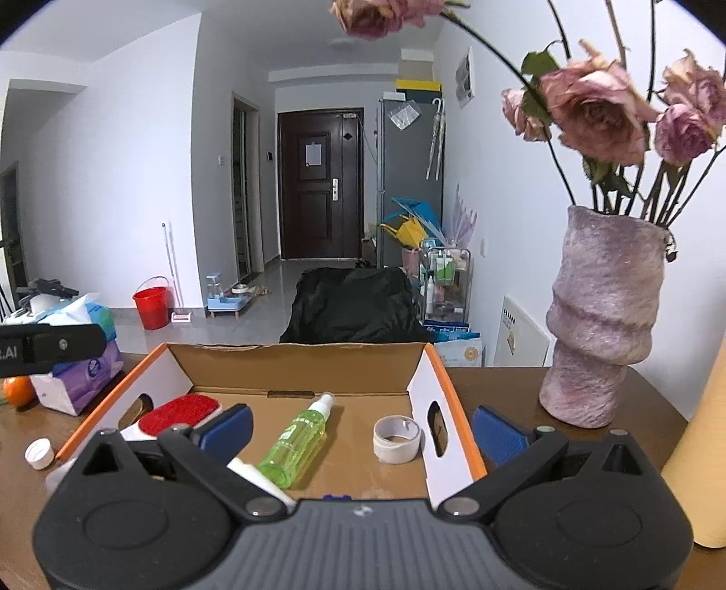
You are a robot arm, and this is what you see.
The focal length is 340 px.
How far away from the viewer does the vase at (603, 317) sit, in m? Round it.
0.26 meters
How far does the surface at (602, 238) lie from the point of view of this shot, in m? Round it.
0.25 meters
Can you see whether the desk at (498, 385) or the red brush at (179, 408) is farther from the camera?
the desk
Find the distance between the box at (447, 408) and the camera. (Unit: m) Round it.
0.27 meters
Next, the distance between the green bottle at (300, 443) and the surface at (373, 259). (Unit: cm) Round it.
359 centimeters
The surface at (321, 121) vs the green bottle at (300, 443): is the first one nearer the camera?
no
